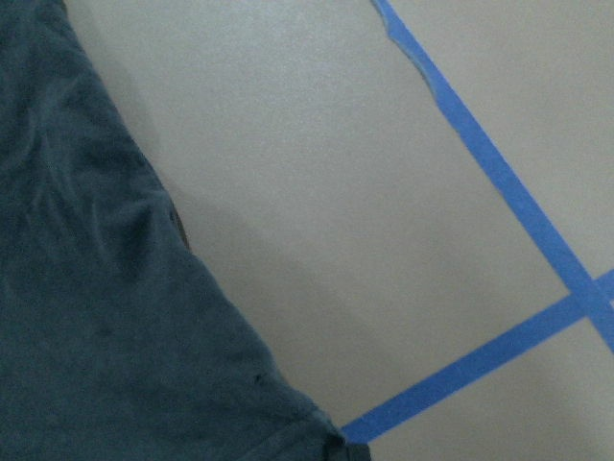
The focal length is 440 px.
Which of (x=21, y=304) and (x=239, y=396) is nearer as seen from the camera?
(x=239, y=396)

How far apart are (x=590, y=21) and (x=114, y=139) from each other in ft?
0.734

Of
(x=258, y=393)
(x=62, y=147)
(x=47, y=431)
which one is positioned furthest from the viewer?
(x=62, y=147)

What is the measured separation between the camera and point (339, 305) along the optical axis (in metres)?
0.189

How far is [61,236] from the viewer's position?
0.683ft

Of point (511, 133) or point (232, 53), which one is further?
point (232, 53)

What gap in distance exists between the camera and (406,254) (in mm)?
189

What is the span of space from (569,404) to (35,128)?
26.9cm

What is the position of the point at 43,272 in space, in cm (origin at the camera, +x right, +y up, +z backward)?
(-12.4, -2.0, -20.7)

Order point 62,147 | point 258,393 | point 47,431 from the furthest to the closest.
point 62,147 > point 47,431 > point 258,393

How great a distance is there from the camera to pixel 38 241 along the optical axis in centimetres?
21.1

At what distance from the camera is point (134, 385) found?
188 mm

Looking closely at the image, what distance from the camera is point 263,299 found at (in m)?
0.195

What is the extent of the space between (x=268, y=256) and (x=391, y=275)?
55mm

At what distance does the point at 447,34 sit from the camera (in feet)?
0.670

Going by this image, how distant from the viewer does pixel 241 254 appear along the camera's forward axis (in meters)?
0.200

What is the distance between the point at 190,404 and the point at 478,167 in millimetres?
156

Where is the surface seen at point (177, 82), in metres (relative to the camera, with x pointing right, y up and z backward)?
(-0.065, 0.073, -0.222)

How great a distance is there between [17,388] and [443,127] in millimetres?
223

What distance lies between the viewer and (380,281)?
0.188m

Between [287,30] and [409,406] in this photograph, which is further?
[287,30]

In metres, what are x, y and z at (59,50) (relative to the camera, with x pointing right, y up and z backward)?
(-0.128, 0.092, -0.227)

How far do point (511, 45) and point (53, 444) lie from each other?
0.267 meters
